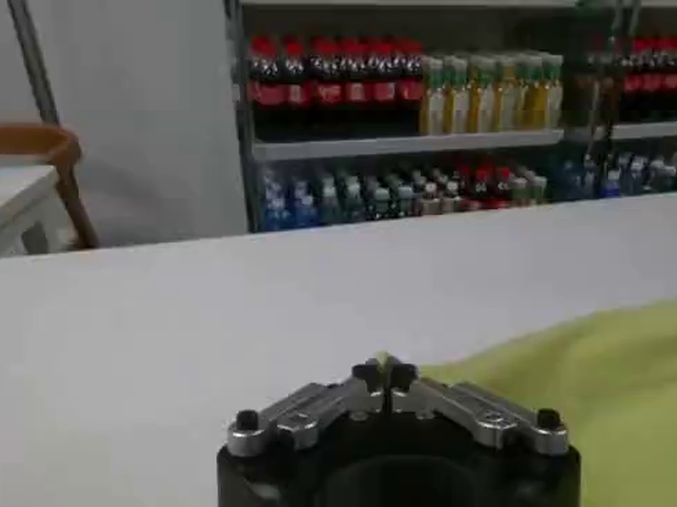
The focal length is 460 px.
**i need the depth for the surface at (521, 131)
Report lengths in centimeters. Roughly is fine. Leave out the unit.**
127

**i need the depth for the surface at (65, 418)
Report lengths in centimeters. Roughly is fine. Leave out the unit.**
26

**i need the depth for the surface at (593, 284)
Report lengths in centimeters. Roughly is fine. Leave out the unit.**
38

